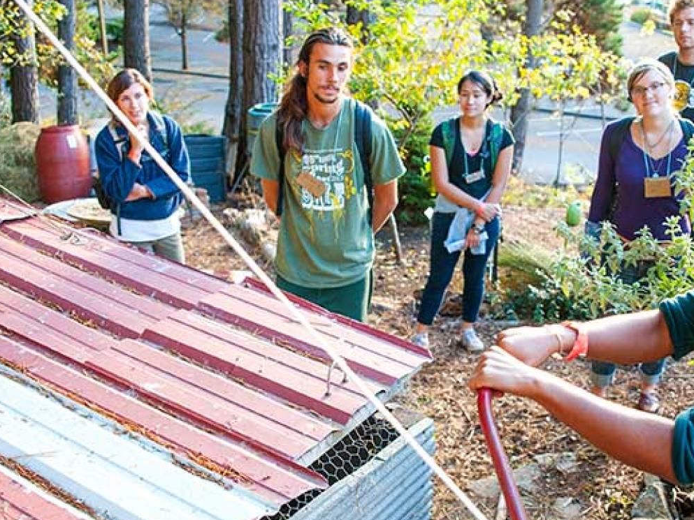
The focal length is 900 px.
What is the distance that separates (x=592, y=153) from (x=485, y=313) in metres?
17.2

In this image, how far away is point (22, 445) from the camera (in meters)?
2.59

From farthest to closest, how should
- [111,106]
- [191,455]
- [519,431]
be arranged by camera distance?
[519,431] → [111,106] → [191,455]

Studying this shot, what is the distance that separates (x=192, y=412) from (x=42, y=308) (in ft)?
3.33

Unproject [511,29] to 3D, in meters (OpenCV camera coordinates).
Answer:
(3.90, -5.47, 20.99)

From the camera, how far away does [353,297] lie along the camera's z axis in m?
4.43

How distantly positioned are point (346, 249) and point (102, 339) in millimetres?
1415

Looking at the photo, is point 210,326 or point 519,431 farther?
point 519,431

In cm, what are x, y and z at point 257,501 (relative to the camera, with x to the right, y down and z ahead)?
(-23, 63, 238)

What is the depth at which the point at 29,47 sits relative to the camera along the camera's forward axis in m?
12.5

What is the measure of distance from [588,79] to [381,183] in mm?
5964

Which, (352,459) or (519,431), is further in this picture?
(519,431)

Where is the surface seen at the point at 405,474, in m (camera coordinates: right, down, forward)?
(0.21, 0.75, 3.14)

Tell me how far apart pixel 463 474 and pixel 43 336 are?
2.39 metres

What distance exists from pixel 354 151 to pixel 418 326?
221cm

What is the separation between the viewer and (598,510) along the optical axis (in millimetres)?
4146

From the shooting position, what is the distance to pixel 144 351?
3.16m

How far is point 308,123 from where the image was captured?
13.9 ft

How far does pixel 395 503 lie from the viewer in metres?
3.11

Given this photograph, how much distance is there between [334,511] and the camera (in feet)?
8.98

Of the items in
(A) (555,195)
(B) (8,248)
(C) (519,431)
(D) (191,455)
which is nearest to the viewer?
(D) (191,455)

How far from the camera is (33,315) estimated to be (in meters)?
3.40
